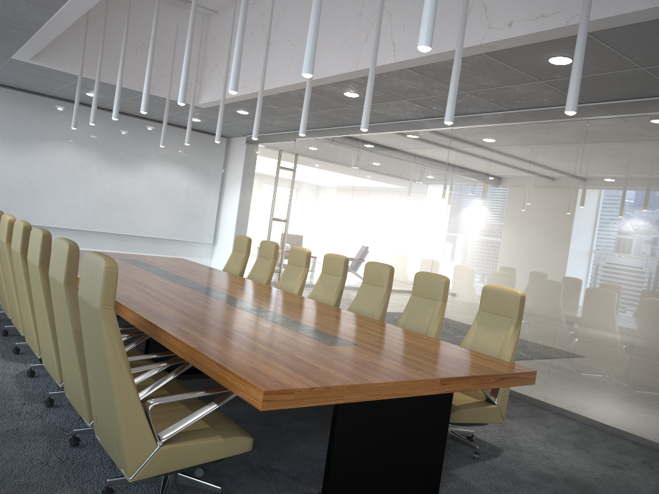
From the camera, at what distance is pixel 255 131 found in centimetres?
671

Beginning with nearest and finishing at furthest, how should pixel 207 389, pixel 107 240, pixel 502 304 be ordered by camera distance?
1. pixel 207 389
2. pixel 502 304
3. pixel 107 240

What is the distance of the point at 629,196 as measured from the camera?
6.01 metres

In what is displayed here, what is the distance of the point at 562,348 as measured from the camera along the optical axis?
6436 mm

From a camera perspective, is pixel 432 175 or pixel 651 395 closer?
pixel 651 395

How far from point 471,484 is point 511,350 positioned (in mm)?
1255

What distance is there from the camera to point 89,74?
8.64m

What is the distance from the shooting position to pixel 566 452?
5.16 meters

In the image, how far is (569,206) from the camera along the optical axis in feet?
21.4

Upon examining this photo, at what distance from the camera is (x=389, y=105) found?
7900 mm

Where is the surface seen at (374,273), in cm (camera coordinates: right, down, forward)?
(50, 30, 640)

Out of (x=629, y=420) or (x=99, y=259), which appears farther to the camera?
(x=629, y=420)

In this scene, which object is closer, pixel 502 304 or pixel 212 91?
pixel 502 304

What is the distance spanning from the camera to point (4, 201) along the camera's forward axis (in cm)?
1078

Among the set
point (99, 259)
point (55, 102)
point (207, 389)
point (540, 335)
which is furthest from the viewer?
point (55, 102)

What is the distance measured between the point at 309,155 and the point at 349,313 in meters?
5.64

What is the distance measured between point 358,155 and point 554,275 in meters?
4.13

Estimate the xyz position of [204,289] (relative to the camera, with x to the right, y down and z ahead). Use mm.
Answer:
(-1306, 442, 5984)

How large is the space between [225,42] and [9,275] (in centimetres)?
525

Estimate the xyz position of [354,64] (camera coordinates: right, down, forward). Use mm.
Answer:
(285, -2051, 6392)

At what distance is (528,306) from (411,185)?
265 centimetres

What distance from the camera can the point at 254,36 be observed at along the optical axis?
8.34 meters

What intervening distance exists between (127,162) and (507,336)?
9510mm
